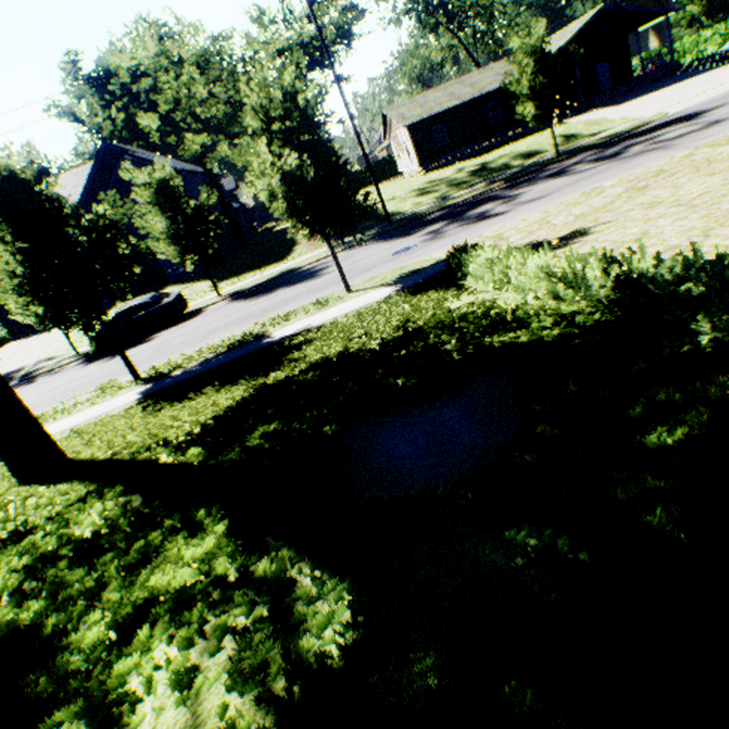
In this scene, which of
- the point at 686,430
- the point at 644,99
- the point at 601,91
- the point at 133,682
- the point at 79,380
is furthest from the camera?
the point at 601,91

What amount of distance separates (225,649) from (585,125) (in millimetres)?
35212

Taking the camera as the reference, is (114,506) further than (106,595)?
Yes

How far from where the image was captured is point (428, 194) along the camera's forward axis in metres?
29.9

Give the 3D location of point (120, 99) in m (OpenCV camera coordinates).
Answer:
(-35.47, -38.94, 69.28)

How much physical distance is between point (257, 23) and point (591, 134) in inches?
797

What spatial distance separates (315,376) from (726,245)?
6.00 m

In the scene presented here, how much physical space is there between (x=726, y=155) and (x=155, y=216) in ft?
73.6

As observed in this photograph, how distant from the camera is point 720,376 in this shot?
3.05 metres

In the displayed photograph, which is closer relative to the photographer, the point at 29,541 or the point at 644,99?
the point at 29,541

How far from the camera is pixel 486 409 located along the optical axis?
156 inches

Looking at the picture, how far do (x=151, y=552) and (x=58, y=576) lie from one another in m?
0.96

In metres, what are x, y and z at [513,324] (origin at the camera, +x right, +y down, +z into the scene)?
(1.85, -0.51, 5.78)

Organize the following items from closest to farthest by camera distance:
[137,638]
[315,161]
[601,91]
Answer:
[137,638] < [315,161] < [601,91]

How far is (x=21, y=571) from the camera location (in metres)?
5.00

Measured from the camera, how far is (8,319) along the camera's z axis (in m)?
41.6

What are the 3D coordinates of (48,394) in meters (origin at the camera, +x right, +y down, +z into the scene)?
(-12.33, 1.09, 19.31)

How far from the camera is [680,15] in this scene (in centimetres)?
6487

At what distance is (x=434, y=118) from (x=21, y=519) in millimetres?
41060

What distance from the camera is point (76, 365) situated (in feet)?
76.2

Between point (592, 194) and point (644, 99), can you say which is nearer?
point (592, 194)

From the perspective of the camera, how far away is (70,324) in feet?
46.0

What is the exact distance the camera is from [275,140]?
11733mm
